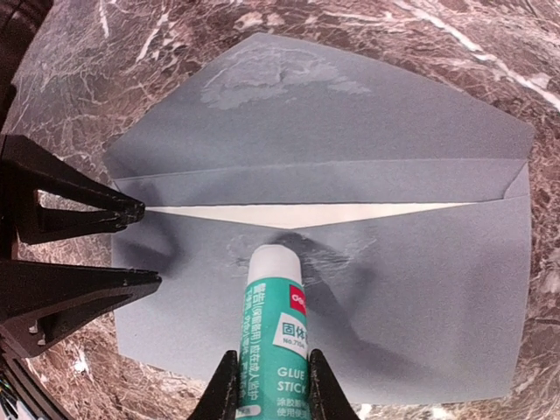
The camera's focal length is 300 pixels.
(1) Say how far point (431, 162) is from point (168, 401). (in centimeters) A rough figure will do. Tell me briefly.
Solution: Point (431, 162) and point (168, 401) sit about 19 centimetres from each other.
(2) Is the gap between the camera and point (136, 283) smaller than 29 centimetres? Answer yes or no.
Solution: Yes.
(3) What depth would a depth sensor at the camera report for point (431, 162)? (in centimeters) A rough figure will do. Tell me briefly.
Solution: Seen from the camera, point (431, 162) lies at a depth of 11 centimetres.
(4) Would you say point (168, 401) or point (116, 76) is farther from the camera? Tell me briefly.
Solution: Seen from the camera, of point (168, 401) and point (116, 76) the further one is point (116, 76).
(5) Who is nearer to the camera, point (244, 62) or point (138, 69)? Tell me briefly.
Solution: Comparing how far point (244, 62) and point (138, 69) are from the camera, the nearer is point (244, 62).
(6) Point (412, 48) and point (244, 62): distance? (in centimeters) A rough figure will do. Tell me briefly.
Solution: The actual distance between point (412, 48) and point (244, 62) is close to 8 centimetres.
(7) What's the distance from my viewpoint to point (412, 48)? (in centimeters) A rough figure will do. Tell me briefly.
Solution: In camera coordinates, point (412, 48) has a depth of 12 centimetres.
